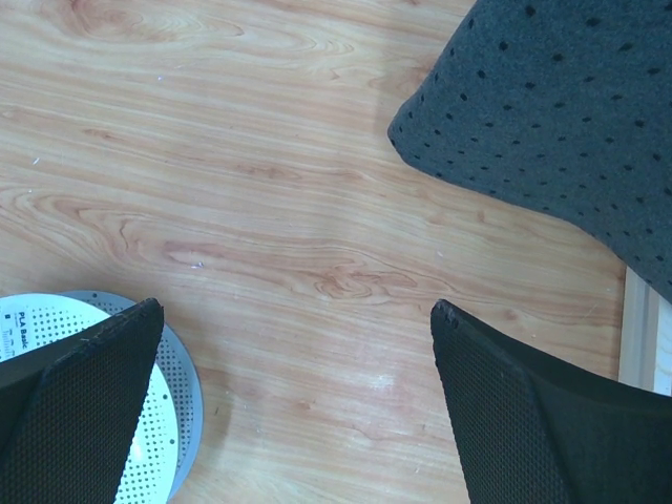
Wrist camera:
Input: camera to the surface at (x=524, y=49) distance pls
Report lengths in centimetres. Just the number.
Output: 18.8
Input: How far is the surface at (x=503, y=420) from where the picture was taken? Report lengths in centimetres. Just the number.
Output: 9.4
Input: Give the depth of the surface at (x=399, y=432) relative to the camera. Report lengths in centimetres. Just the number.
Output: 36.6
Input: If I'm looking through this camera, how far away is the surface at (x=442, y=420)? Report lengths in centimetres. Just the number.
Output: 36.8
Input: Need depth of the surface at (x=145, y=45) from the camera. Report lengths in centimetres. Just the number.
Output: 37.4
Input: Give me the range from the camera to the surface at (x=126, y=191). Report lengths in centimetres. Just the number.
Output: 36.8
